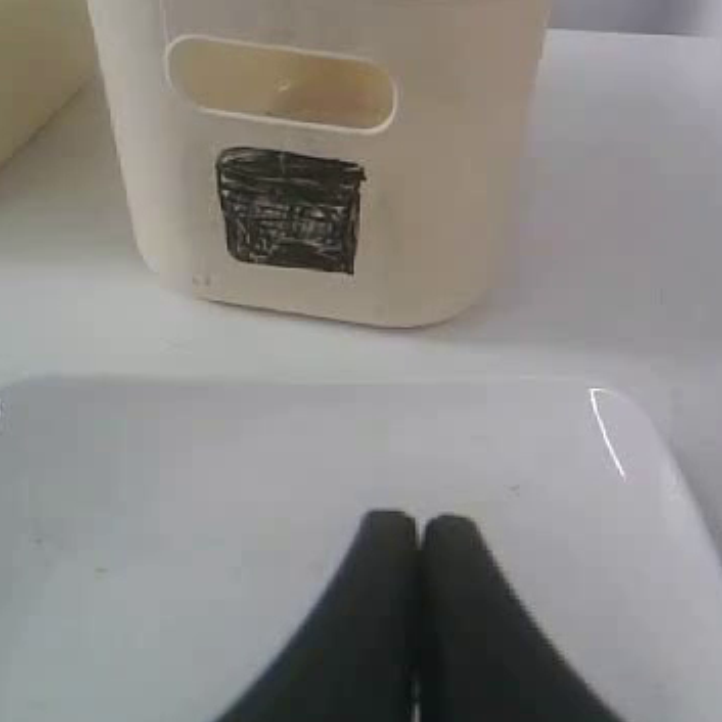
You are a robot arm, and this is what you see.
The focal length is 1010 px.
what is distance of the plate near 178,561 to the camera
Depth: 32.4cm.
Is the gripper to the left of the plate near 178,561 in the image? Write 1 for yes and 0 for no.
0
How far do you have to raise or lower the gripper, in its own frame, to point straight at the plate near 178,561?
It's 11.5cm down in the gripper's frame.
